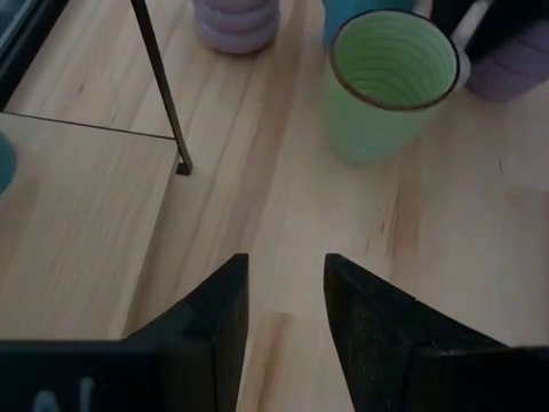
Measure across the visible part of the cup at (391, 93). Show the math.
Real size: about 8.4 cm
Opposite edges: (332, 43), (424, 122)
Apparent size = sqrt((424 - 332)^2 + (122 - 43)^2) = 121 px
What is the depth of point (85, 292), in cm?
25.2
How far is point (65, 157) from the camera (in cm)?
28.8
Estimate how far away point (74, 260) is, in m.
0.26
